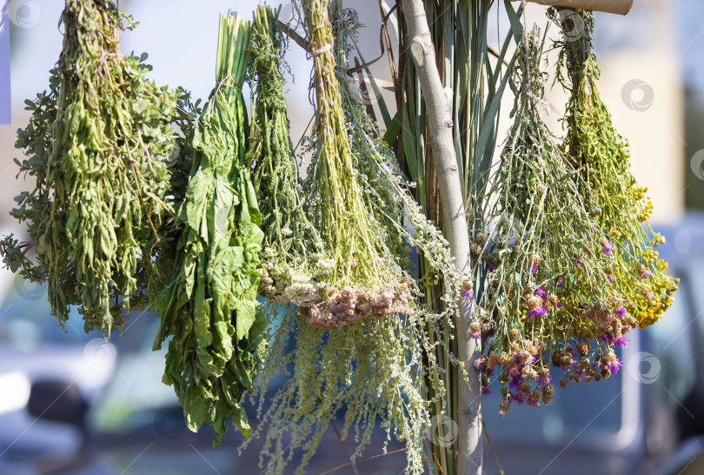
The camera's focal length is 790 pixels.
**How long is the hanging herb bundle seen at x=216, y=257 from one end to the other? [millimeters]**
420 mm

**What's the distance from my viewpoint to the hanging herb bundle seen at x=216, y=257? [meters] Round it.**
0.76 m

